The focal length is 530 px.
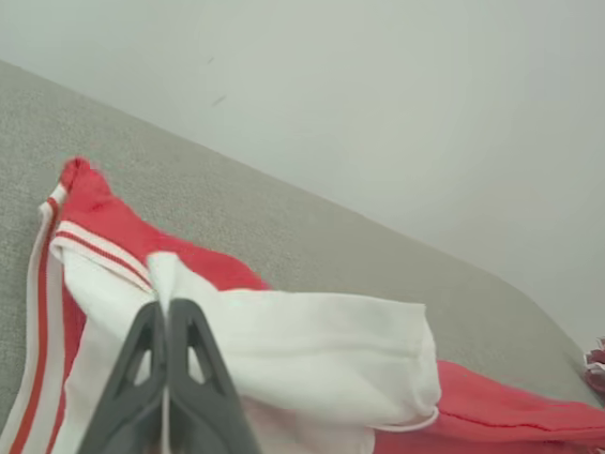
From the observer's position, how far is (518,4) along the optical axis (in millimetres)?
681

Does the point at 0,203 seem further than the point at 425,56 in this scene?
No

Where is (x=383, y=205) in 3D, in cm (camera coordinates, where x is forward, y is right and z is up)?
(78.3, 10.6, 2.8)

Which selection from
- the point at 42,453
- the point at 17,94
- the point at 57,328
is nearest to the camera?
the point at 42,453

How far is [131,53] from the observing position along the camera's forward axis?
54.2 centimetres

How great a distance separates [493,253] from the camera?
92.4 cm

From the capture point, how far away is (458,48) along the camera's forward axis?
2.248 ft

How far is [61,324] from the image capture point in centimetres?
18.2

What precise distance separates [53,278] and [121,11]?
40.8 centimetres

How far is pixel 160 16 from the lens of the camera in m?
0.54

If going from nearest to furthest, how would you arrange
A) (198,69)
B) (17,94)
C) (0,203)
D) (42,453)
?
1. (42,453)
2. (0,203)
3. (17,94)
4. (198,69)

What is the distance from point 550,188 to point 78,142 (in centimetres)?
74.7

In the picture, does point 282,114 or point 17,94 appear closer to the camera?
point 17,94

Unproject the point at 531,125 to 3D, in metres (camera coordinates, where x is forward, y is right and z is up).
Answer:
(0.791, 0.286, 0.126)

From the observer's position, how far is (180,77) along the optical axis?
1.890 feet

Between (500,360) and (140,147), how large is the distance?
32.4 cm

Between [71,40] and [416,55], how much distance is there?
38.3 cm

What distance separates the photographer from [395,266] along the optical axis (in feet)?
1.60

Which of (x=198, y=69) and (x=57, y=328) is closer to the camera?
(x=57, y=328)

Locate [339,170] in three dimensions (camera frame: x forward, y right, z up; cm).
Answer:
(72.2, 4.3, 7.1)

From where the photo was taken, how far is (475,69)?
2.325 feet

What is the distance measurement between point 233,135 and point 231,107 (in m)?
0.03

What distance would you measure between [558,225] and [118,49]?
0.72m
